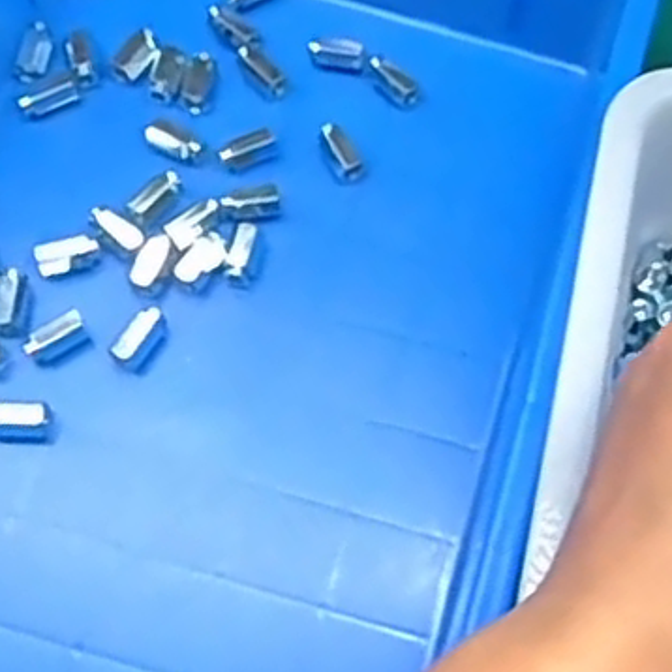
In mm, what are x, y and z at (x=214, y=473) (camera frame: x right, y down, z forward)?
(-41, 47, 397)

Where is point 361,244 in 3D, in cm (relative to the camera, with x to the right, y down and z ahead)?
(0.9, -3.4, 42.2)

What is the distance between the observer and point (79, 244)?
41.8 centimetres

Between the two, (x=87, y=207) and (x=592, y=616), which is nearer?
(x=592, y=616)

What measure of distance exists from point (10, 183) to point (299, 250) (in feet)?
0.356

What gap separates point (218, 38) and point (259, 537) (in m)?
0.198

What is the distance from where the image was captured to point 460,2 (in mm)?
449

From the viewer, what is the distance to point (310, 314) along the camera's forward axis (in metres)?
0.415

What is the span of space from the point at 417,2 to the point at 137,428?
202 mm

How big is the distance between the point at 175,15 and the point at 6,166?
9.0 centimetres

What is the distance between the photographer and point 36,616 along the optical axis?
37.7 cm

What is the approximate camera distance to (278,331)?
0.413 meters

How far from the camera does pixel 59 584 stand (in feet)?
1.253

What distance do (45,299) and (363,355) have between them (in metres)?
0.113

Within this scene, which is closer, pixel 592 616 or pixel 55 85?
pixel 592 616

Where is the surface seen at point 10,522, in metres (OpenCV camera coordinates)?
(-0.107, 0.061, 0.390)

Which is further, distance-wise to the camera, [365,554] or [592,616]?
[365,554]

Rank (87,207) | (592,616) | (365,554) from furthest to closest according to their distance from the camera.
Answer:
(87,207)
(365,554)
(592,616)

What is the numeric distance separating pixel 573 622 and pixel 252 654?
158 millimetres

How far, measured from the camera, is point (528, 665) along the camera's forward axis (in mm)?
238

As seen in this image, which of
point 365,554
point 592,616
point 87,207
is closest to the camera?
point 592,616

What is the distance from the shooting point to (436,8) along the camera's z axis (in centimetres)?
45.6

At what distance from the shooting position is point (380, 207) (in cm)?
42.8
